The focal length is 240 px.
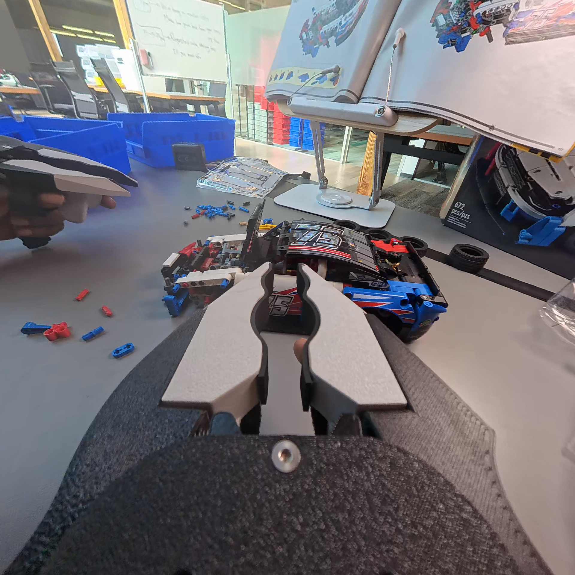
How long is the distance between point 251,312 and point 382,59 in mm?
411

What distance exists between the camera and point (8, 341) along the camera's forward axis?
0.204m

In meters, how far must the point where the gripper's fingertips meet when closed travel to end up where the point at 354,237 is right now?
0.122

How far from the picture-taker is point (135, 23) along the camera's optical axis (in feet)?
6.947

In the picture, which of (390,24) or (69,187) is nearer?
(69,187)

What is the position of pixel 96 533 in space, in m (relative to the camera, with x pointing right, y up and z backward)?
(-0.032, -0.041, -0.040)

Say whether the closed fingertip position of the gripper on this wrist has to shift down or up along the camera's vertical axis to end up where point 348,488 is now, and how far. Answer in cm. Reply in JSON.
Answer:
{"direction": "down", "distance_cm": 5.2}

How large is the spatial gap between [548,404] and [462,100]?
0.320 metres

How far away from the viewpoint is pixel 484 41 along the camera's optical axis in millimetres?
262

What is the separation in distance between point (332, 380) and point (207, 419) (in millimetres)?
35

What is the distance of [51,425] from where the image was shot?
15.6 cm

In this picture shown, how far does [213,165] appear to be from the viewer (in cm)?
65.6

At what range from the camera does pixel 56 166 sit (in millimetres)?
278

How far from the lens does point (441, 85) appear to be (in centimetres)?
28.3

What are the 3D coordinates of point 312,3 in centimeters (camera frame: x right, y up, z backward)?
(4.2, 47.1, -40.1)

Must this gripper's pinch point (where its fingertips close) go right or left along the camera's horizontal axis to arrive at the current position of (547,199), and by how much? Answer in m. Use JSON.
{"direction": "right", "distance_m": 0.346}

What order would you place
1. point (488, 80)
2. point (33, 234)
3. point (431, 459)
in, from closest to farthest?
1. point (431, 459)
2. point (488, 80)
3. point (33, 234)

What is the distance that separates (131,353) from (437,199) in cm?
336.3

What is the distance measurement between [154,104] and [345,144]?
2.652m

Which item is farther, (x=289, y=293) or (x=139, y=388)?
(x=289, y=293)

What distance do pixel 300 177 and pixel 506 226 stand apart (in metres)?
0.462

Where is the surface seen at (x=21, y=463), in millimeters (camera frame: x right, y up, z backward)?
(-155, -102, -140)

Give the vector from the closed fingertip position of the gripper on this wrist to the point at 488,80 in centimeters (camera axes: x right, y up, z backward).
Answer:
(22.4, 21.6, -11.6)

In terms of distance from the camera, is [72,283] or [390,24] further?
[390,24]

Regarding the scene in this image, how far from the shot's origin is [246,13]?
4155 mm

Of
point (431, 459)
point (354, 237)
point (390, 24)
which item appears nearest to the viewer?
point (431, 459)

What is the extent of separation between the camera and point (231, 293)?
10.5 cm
